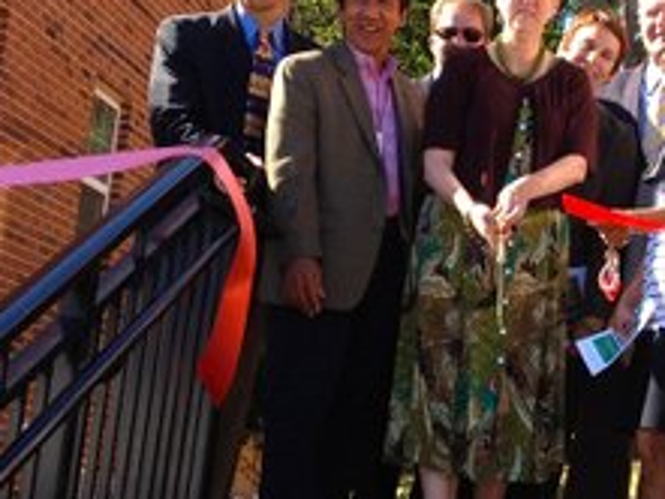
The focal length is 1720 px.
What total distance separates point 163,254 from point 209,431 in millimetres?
814

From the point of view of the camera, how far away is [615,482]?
500 cm

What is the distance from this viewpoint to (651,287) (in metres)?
4.34

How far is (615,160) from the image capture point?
507 cm

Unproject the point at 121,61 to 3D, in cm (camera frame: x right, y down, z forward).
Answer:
(-155, -140, 1316)

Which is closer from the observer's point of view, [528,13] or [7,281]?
[528,13]

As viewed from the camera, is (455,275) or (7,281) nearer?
(455,275)

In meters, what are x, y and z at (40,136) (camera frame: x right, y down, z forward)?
(-1.89, -0.74, 11.63)

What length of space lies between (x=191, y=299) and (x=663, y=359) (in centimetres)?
116

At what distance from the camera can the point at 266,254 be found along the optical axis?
446 cm

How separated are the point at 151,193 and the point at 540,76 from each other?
47.9 inches

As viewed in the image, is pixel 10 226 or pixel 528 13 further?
pixel 10 226

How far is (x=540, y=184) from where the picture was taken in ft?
14.3

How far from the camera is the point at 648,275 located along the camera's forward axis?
4392 millimetres

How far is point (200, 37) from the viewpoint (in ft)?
16.1

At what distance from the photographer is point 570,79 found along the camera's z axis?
458 cm

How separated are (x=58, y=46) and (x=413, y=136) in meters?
7.55

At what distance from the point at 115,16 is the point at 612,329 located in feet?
29.4

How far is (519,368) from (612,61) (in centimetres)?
156

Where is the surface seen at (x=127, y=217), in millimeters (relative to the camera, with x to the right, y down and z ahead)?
(-429, -66, 3743)

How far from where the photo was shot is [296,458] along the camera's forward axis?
431 cm
